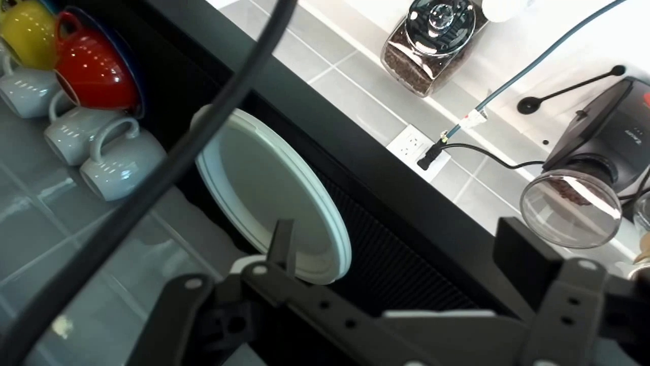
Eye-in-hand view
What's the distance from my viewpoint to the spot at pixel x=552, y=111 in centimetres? Around 81.9 centimetres.
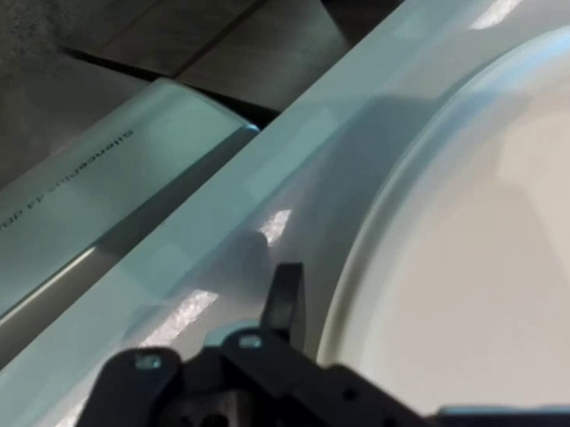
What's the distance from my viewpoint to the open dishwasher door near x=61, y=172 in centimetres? Around 23.6 centimetres.
